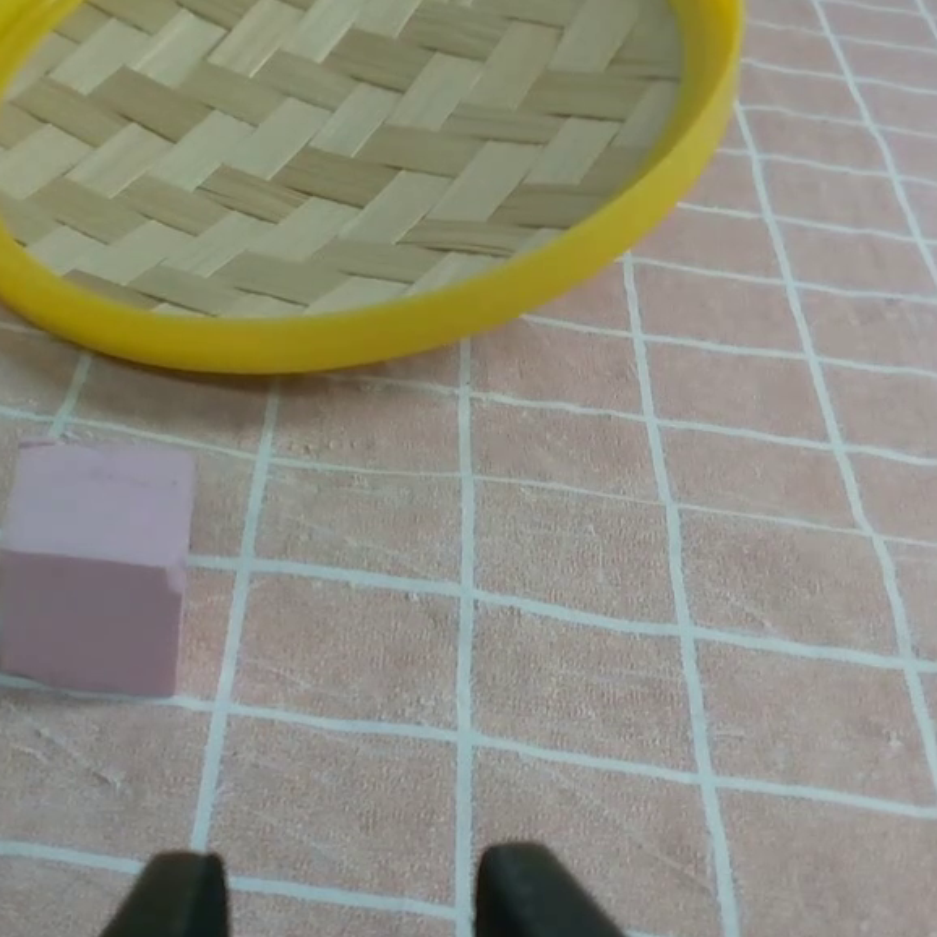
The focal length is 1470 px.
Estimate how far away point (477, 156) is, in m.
0.404
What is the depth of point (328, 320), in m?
0.343
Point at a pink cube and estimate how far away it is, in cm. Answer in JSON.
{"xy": [96, 564], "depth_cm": 26.5}
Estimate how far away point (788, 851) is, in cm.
27.7
